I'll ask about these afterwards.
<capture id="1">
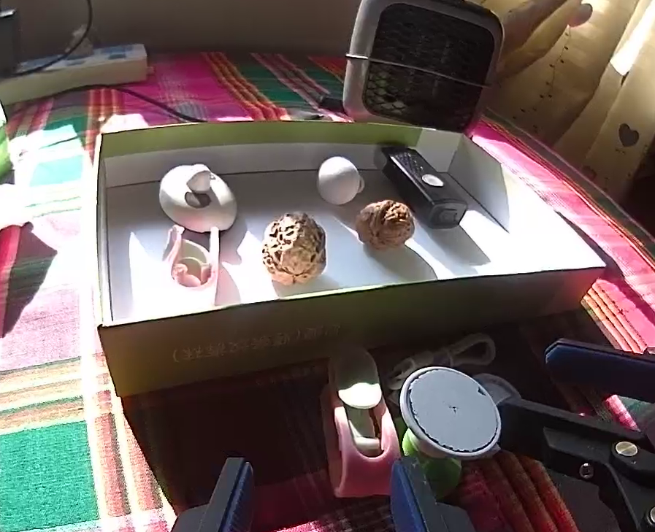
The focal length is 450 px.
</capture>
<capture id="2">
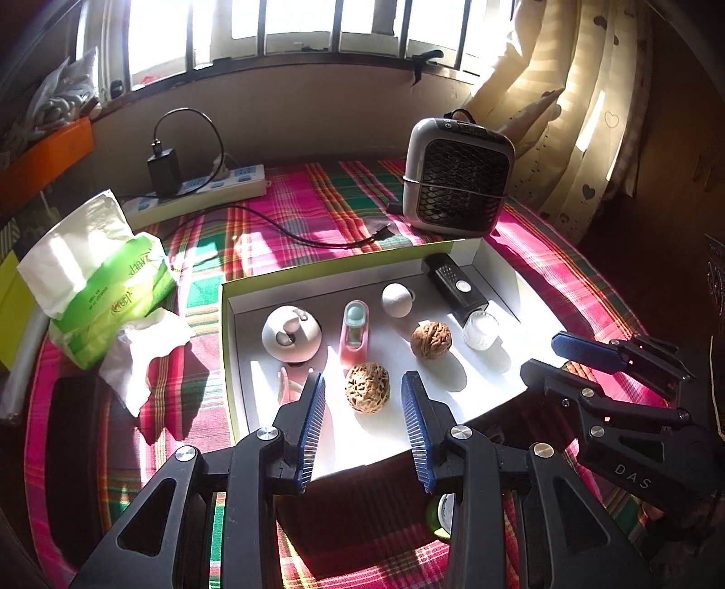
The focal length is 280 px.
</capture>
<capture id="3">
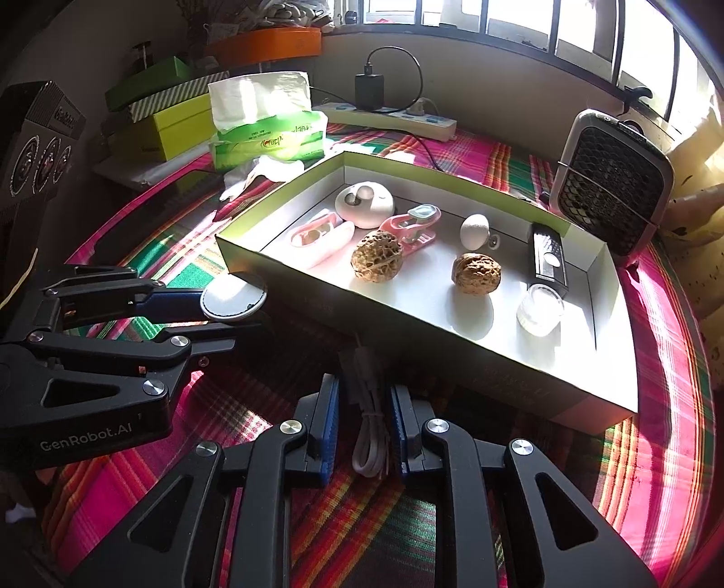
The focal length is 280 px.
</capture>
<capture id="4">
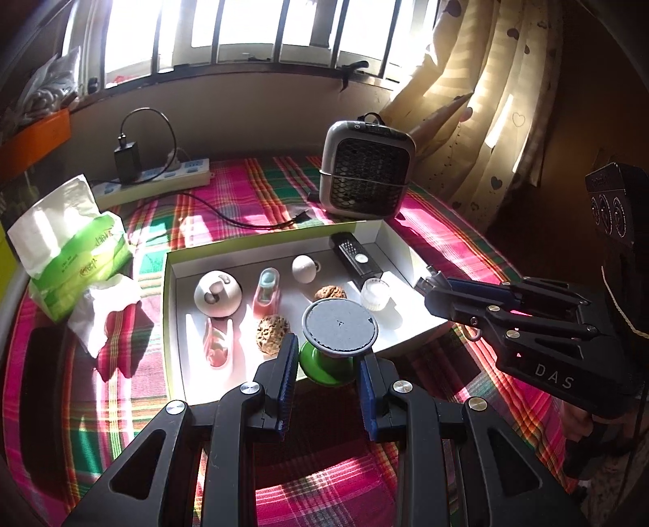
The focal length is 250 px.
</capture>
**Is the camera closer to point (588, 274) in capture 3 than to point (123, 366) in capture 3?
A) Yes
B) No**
B

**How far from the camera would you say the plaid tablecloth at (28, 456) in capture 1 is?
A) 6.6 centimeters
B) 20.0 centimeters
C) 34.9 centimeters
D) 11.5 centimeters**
D

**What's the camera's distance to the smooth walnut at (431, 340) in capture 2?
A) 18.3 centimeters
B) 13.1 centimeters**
A

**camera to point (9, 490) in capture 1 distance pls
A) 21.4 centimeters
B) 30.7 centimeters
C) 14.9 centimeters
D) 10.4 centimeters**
D

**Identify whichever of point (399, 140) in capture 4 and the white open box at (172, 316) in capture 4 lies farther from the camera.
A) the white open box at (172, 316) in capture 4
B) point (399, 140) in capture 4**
B

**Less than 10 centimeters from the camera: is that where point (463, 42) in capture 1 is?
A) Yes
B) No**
B

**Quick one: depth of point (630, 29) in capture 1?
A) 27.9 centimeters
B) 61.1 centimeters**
B

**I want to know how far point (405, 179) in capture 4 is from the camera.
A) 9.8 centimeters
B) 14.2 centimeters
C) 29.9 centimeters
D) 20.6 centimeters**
C

